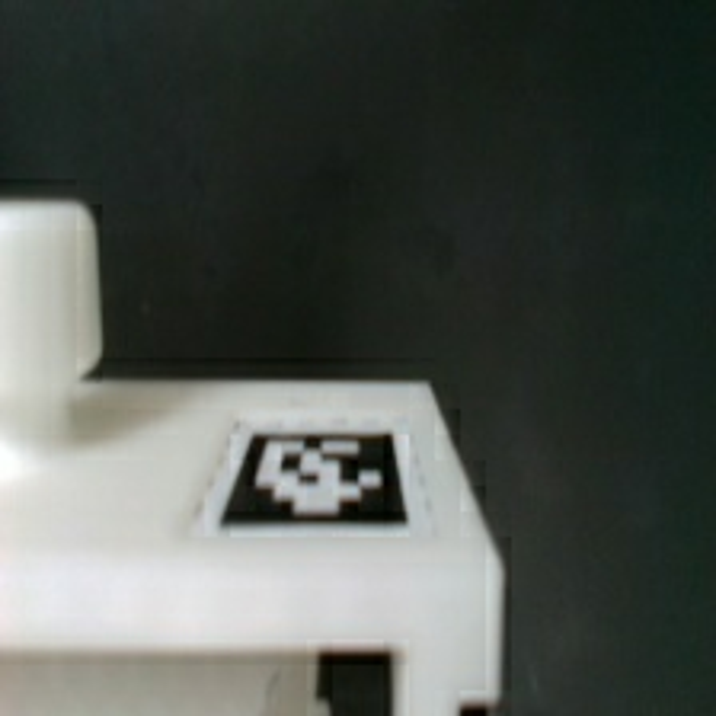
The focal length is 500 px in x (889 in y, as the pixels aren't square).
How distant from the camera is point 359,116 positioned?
0.409 feet

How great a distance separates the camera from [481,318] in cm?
13.4

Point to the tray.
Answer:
[193, 529]

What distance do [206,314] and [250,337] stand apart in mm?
12

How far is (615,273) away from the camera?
132mm

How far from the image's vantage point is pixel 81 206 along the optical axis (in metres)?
0.126

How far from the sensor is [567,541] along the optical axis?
0.145 meters

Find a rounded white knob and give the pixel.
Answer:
(39, 295)

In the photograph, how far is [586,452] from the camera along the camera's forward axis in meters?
0.140

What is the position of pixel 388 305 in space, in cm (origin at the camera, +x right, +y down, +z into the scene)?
(0.7, -0.7, 13.2)

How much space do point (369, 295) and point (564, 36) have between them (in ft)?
0.194

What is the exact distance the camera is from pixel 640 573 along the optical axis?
0.147m

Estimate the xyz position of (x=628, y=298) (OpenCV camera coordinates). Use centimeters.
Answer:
(7.0, -0.8, 13.4)

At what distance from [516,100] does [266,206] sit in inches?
2.51

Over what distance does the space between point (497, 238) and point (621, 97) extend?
0.116 feet

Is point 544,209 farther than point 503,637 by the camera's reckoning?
No

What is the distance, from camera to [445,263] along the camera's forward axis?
0.131 metres

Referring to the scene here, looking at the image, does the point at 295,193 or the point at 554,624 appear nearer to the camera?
the point at 295,193
